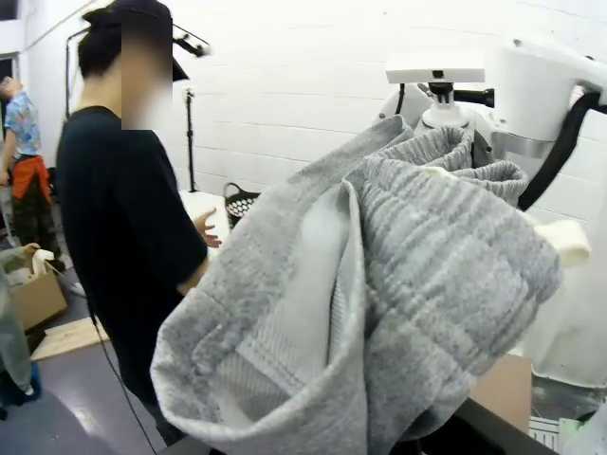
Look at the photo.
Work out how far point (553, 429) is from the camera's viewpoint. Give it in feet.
2.1
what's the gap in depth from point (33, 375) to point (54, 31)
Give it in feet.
3.8
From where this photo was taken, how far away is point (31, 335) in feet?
5.6
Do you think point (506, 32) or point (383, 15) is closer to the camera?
point (506, 32)
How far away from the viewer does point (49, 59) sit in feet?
9.2
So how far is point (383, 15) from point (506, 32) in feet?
2.0
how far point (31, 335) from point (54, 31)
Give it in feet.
10.6
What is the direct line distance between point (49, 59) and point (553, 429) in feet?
16.0
